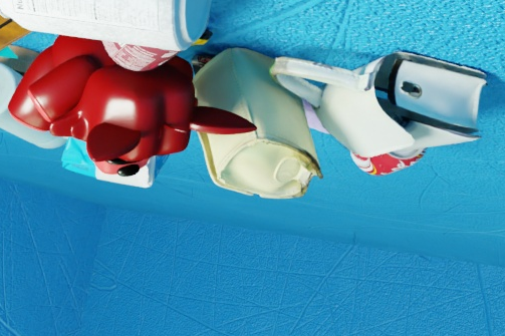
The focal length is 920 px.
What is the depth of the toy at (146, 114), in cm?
81.3
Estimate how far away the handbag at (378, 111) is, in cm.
81.8
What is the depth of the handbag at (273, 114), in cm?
86.0
